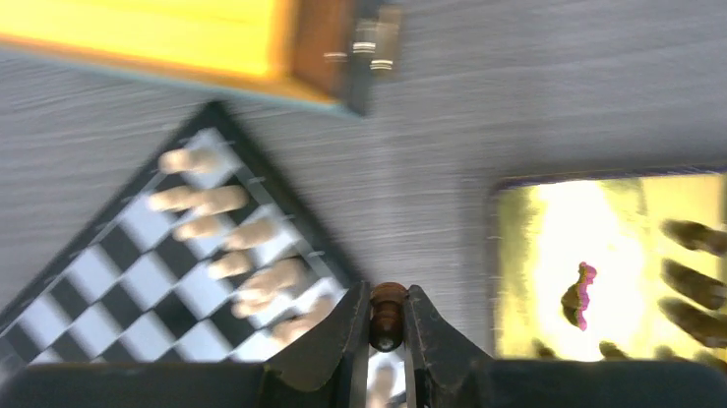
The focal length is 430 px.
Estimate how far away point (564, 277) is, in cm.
27.8
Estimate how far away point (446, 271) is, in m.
0.291
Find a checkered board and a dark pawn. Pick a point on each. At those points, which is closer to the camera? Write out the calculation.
Checkered board: at (124, 304), depth ≈ 31.5 cm
Dark pawn: at (706, 290), depth ≈ 23.3 cm
Comparison: 23.3 < 31.5
Answer: dark pawn
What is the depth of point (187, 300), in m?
0.306
